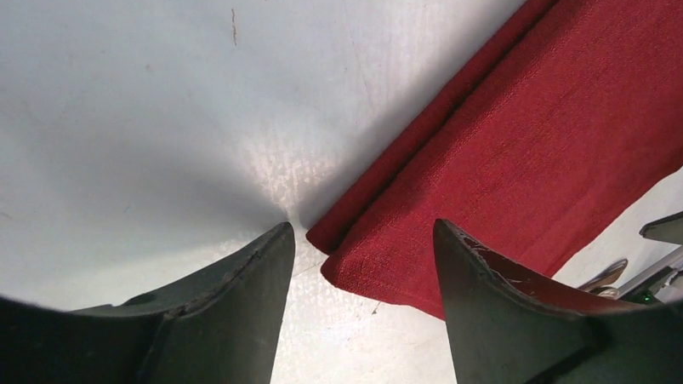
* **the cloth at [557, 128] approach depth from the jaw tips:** 7.2 cm
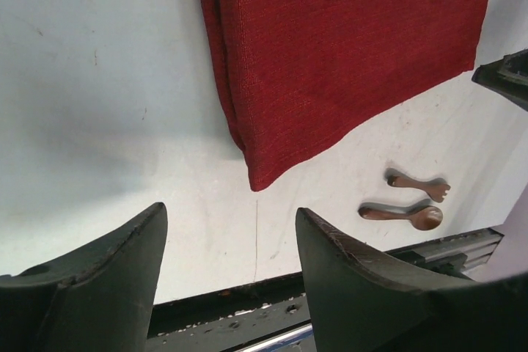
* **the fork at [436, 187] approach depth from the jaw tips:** 13.5 cm
